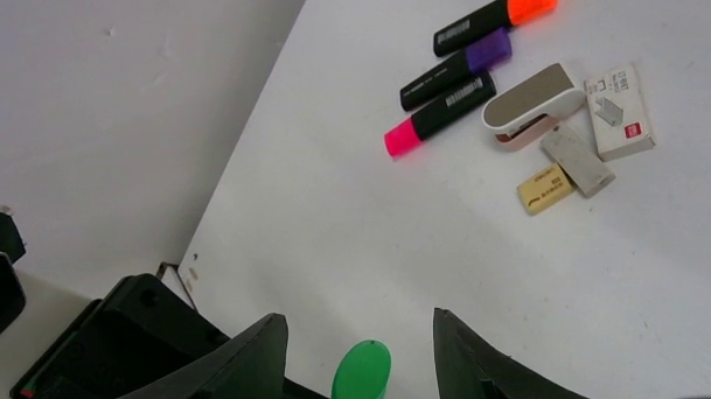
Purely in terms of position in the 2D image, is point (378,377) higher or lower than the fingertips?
Lower
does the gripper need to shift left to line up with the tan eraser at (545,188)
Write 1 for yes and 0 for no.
0
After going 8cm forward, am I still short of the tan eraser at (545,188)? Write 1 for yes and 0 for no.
1
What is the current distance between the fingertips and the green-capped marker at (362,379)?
Roughly 0.019m
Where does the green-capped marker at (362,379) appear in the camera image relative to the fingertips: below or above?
Below
